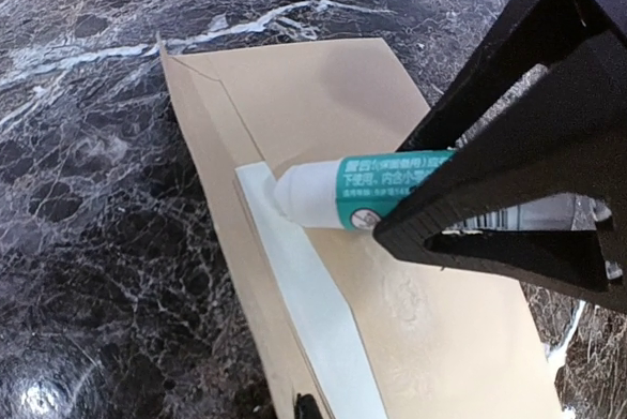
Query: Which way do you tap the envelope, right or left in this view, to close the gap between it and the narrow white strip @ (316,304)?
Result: left
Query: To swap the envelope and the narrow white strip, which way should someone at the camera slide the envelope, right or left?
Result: left
